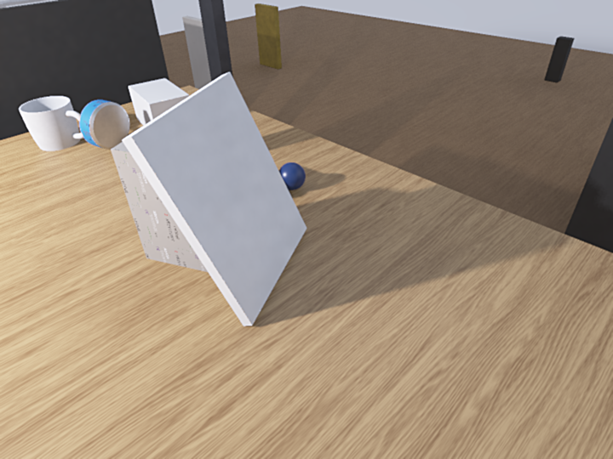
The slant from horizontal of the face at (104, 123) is 90 deg.
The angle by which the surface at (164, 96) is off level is 2 deg.
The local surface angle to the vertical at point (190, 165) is 23 deg.
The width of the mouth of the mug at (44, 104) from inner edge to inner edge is 8.1 cm.
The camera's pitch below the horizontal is 37 deg.
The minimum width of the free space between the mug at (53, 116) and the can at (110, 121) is 1.2 cm.
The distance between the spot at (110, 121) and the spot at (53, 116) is 9.9 cm.
